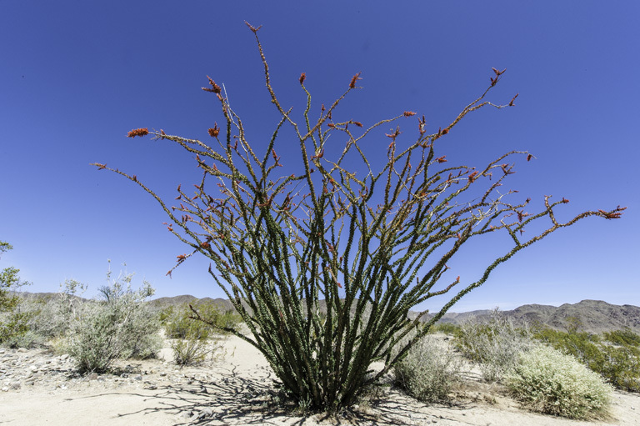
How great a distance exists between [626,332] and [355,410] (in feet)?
66.7

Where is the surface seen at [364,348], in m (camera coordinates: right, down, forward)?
(0.58, 1.76, 3.61)

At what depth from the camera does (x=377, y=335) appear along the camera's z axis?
3555 millimetres

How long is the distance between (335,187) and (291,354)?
7.35 ft

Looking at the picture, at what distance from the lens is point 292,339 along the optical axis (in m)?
3.67

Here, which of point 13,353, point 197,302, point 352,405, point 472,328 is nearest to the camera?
point 352,405

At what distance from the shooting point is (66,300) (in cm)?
953

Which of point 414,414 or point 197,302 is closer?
point 414,414

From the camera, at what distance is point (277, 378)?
20.5ft

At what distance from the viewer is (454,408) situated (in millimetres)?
4617

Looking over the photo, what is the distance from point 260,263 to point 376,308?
159 centimetres

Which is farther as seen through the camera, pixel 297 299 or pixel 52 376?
pixel 52 376

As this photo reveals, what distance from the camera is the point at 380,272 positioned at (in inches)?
139

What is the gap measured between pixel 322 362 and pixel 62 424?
294 centimetres

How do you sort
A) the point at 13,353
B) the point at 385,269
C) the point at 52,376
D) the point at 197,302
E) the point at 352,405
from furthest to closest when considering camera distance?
the point at 197,302 → the point at 13,353 → the point at 52,376 → the point at 352,405 → the point at 385,269

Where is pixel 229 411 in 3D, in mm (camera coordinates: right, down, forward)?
(-1196, 2623, 3684)

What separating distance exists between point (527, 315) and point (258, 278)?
54.1m

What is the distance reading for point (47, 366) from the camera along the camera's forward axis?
5898 millimetres

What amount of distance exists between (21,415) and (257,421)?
2.83 m

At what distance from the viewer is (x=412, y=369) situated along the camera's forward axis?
5766 mm

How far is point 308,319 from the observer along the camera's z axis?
3.77 metres

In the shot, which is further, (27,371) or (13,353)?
(13,353)

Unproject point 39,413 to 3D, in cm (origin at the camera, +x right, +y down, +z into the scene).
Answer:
(-345, 246, 342)
